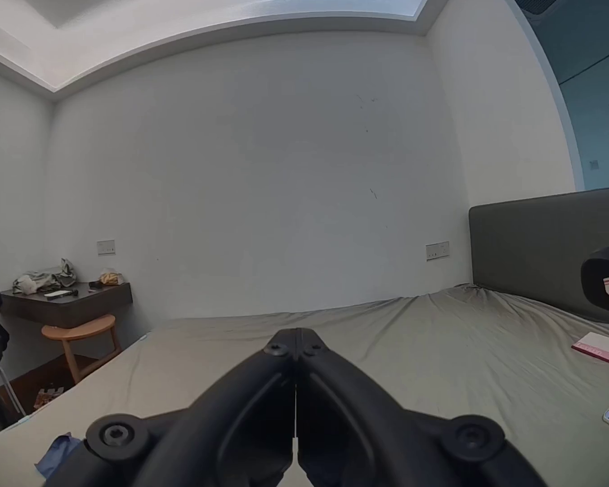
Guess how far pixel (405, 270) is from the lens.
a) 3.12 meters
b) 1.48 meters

b)

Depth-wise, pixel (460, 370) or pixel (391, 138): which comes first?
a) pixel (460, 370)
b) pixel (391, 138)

a)

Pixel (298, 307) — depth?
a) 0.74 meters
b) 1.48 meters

b)

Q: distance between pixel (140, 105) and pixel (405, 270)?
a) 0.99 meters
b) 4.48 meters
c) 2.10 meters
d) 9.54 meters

c)

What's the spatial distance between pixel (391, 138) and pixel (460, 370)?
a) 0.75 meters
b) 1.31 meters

b)

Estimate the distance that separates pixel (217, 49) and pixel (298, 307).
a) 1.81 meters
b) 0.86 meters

a)

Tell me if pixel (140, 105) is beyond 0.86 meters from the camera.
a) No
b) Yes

b)

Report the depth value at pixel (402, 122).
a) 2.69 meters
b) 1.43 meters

b)

